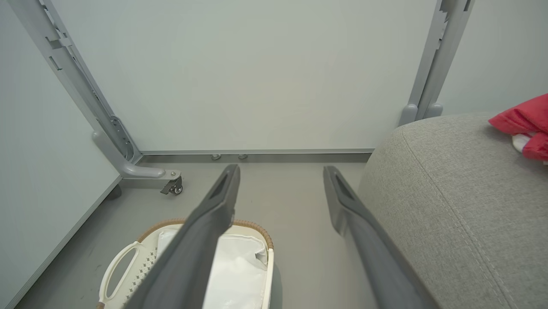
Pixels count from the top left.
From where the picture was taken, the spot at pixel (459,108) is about 566 millimeters away.
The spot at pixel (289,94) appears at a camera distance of 598 millimeters.
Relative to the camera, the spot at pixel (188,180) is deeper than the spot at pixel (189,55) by 207 millimeters.
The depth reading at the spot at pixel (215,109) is 652 millimeters.
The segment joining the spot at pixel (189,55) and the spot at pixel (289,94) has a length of 291 millimeters.
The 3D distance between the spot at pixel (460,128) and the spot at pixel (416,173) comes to 103 millimeters.
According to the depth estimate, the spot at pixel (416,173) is 278 millimeters from the camera.
